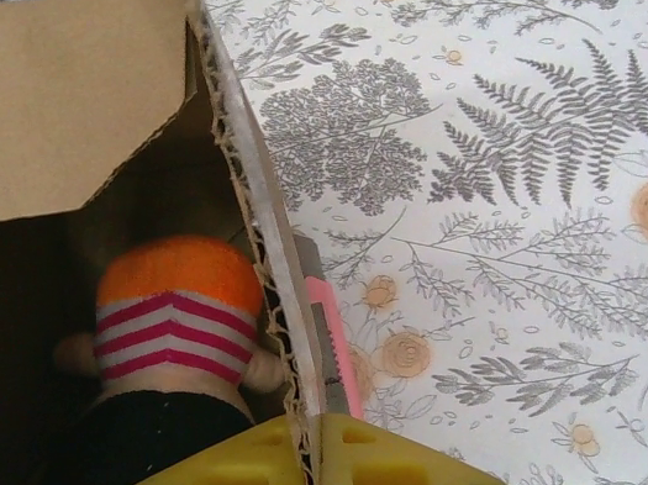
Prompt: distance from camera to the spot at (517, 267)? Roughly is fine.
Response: Somewhere near 29 cm.

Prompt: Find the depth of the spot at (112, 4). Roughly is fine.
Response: Approximately 14 cm.

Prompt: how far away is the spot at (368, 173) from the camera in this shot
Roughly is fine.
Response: Somewhere near 31 cm.

